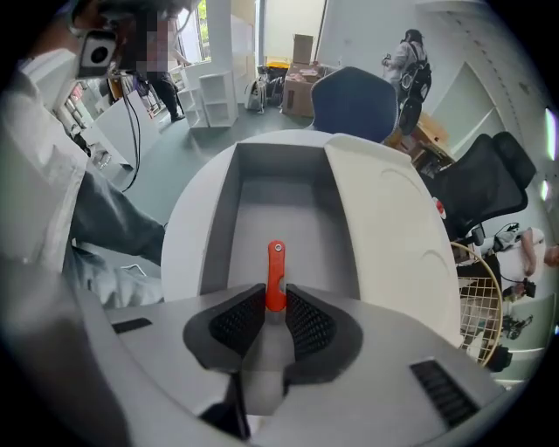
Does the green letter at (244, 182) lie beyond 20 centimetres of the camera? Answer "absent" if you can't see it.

absent

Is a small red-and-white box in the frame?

No

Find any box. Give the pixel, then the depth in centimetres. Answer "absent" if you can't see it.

(218, 218), 10.3 centimetres

